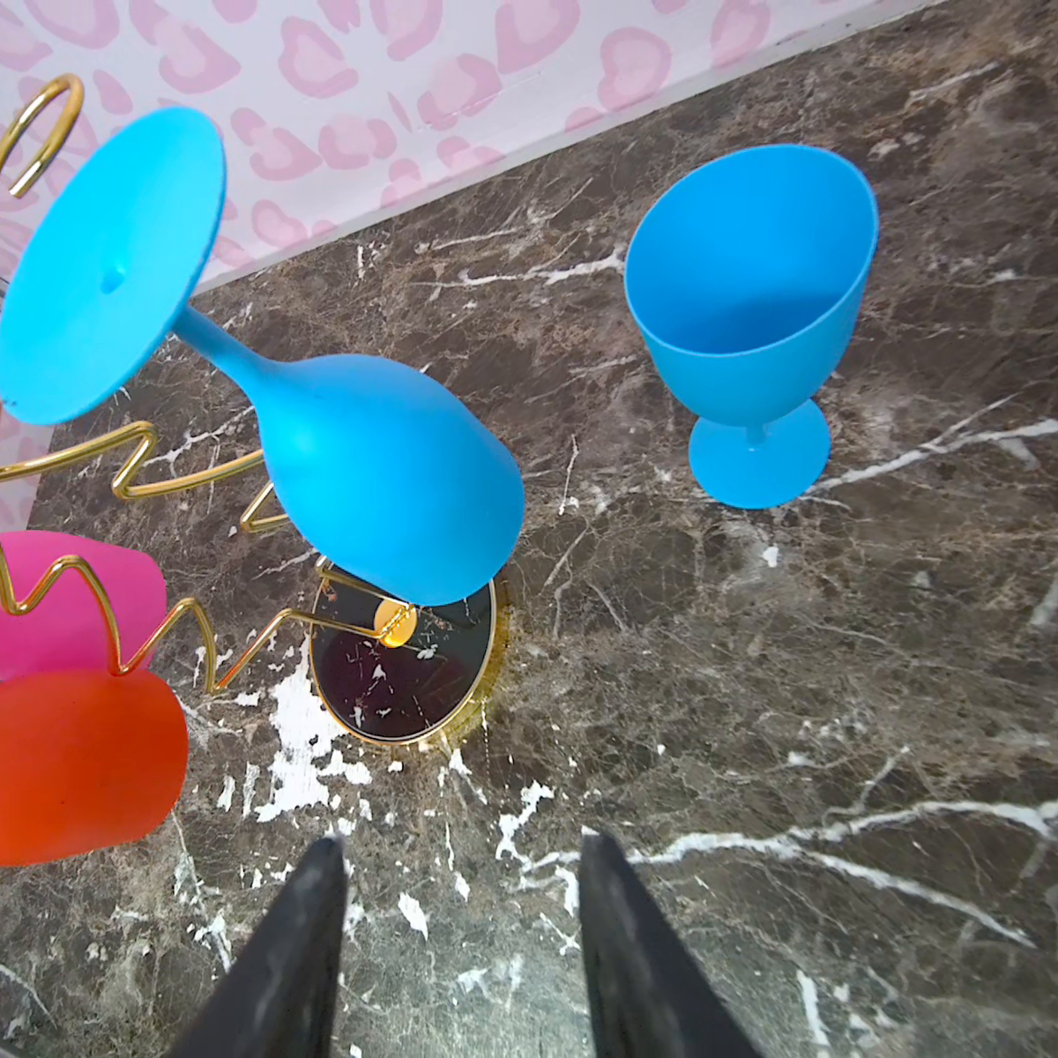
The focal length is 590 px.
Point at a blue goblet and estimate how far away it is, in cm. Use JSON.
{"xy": [757, 236], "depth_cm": 25.6}
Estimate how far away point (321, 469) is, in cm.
19.0
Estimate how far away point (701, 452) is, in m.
0.366
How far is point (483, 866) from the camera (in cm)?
36.0
